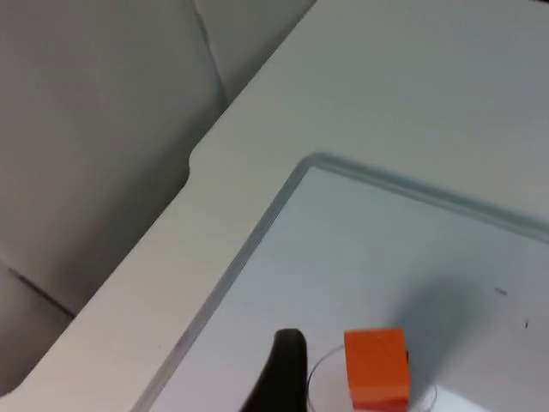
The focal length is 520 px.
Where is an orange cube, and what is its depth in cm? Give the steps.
Location: (378, 375)
Edge pixels: (347, 373), (407, 368)
Apparent size = sqrt((407 - 347)^2 + (373 - 368)^2) = 60 px
True size ≈ 4.8 cm
Distance = focal length * true size / apparent size = 520 * 4.8 / 60 = 41.6 cm
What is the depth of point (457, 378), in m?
0.513
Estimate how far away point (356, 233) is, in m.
0.622
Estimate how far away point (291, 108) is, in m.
0.769
